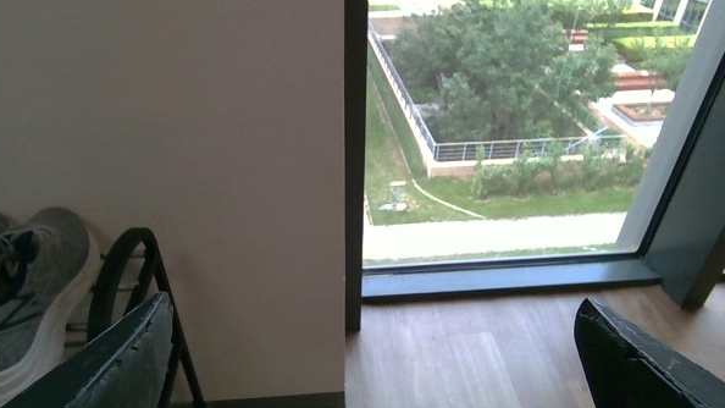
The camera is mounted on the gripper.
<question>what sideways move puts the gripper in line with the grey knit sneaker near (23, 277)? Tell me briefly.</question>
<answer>About 291 millimeters to the left, I think.</answer>
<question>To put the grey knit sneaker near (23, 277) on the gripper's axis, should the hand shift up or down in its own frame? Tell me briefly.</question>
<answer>You'd move down.</answer>
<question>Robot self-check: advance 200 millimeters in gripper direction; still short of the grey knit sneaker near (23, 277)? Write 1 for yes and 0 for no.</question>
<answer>1</answer>
